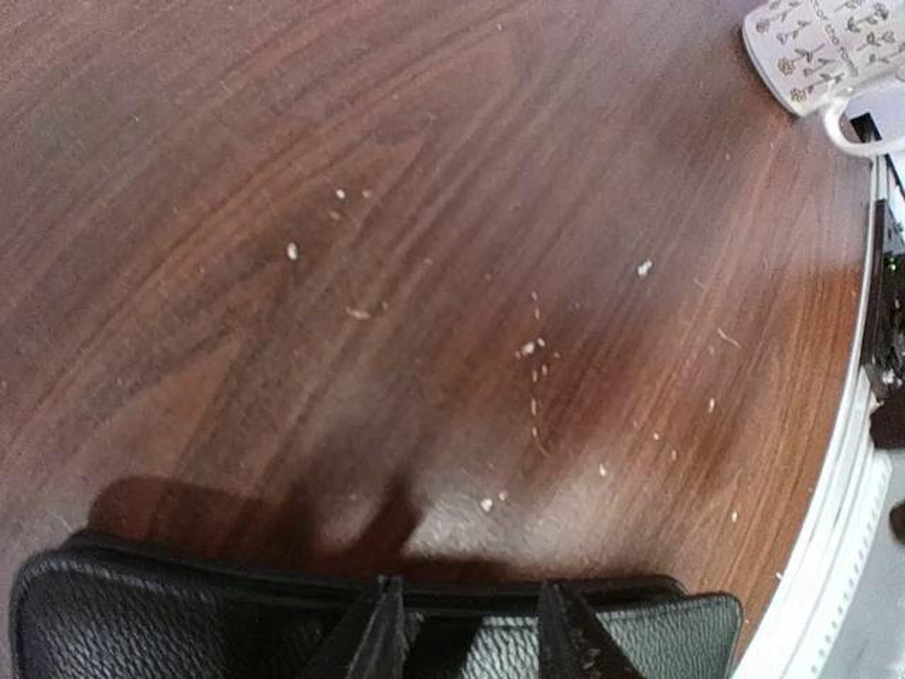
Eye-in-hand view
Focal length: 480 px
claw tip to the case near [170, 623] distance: 3 inches
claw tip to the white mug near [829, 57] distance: 14 inches
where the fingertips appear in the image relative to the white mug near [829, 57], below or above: below
